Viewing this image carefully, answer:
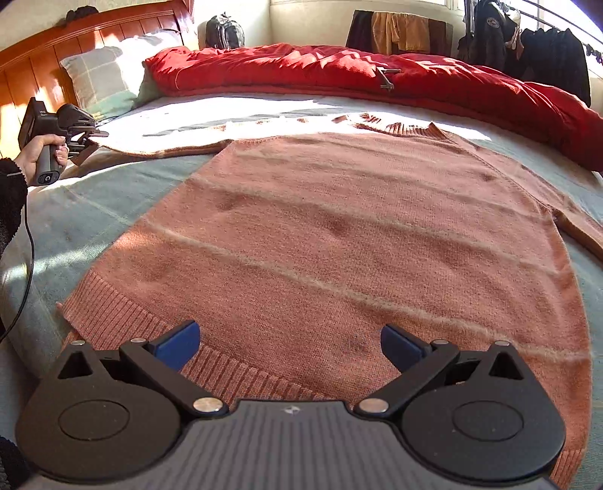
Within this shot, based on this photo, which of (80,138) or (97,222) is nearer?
(97,222)

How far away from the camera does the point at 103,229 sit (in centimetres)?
28.4

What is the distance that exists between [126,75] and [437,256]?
1277 mm

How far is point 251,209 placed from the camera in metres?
0.28

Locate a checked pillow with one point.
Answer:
(101, 78)

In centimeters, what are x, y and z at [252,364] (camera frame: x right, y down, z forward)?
(-2.5, 6.6, 16.5)

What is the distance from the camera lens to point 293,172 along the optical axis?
0.33 meters

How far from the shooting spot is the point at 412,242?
0.23 meters

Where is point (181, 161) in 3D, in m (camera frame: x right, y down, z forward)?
(-0.174, -0.153, 0.400)

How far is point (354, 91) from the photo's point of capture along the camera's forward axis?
0.66m

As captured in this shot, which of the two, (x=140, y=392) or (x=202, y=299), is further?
(x=202, y=299)

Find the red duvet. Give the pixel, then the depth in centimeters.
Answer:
(339, 75), 66.1 centimeters

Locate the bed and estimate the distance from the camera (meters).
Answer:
(98, 210), 0.318 meters

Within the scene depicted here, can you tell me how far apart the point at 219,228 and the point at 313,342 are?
14.7 cm

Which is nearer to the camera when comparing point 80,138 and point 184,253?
point 184,253

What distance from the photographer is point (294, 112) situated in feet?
1.86

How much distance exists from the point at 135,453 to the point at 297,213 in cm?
24.6

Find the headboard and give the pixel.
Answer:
(94, 34)

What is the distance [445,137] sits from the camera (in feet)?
1.32

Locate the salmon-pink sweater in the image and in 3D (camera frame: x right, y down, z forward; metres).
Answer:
[339,241], at (0.040, -0.015, 0.239)

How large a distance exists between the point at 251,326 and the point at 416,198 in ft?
0.69

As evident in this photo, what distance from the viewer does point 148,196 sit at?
1.081 feet
